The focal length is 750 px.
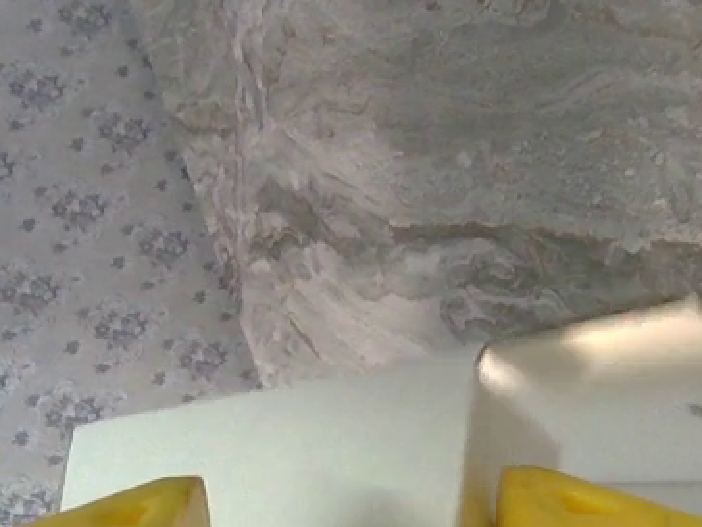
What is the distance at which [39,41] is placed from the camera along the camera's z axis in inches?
26.75

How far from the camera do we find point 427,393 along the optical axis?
0.367 ft

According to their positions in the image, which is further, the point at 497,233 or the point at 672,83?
the point at 497,233

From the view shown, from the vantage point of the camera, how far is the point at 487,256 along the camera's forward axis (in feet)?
1.362

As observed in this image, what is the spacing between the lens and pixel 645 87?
1.001ft

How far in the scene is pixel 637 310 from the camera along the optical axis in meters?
0.348

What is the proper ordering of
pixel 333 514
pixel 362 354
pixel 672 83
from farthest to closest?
1. pixel 362 354
2. pixel 672 83
3. pixel 333 514

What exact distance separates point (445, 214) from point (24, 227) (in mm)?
413

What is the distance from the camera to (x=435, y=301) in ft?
1.526

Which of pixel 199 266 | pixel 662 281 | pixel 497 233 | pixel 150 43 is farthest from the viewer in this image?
pixel 199 266

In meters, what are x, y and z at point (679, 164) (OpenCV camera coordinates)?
(0.135, -0.041, 0.306)

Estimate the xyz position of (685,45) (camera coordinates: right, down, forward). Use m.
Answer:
(0.129, -0.084, 0.286)

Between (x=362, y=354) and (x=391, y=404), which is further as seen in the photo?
(x=362, y=354)

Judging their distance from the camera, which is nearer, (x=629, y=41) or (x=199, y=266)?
(x=629, y=41)

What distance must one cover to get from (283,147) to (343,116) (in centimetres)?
8.4

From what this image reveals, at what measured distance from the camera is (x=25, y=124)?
66.8 centimetres

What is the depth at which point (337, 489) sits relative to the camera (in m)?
0.119

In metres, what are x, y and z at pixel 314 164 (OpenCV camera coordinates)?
(-0.026, -0.069, 0.521)

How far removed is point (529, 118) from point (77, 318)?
0.477 meters

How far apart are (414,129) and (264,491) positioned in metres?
0.316

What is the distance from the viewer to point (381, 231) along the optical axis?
1.591 ft

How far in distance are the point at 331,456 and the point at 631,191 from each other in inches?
9.75

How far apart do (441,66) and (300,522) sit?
0.312 metres
